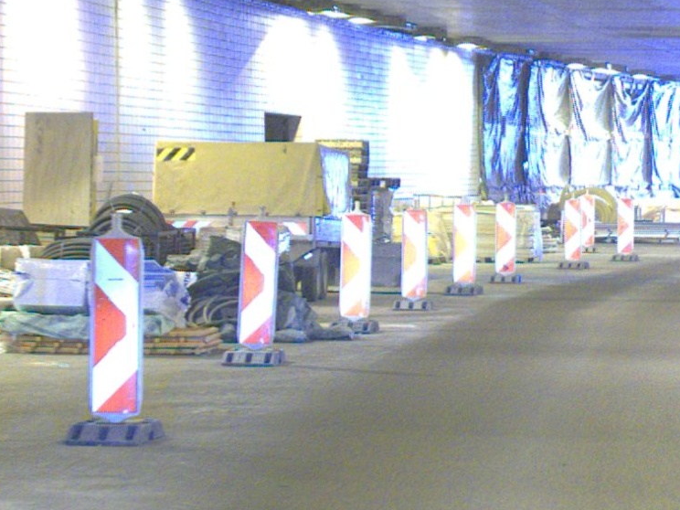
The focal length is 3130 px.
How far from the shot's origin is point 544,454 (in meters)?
17.6

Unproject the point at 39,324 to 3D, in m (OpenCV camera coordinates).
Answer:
(-2.57, 0.59, 27.03)

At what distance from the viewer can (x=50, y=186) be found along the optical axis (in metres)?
35.9

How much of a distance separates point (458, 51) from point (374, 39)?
774 centimetres

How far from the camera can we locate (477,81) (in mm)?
66702

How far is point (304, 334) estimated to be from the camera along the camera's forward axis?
29249 millimetres

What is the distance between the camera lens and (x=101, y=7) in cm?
3903

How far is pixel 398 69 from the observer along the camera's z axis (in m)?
59.1

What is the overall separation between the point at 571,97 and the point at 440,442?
59.1 meters

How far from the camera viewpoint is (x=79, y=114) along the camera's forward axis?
35.5 metres

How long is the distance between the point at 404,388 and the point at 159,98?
19.4 m

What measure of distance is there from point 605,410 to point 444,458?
3942mm

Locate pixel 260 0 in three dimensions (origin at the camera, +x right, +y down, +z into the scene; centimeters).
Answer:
(-124, -389, 4834)

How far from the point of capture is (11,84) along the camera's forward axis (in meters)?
34.9

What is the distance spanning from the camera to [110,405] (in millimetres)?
21040

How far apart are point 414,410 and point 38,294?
409 inches

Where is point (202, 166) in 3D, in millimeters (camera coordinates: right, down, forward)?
(-1653, -1056, 37712)

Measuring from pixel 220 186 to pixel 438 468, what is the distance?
21.2 meters
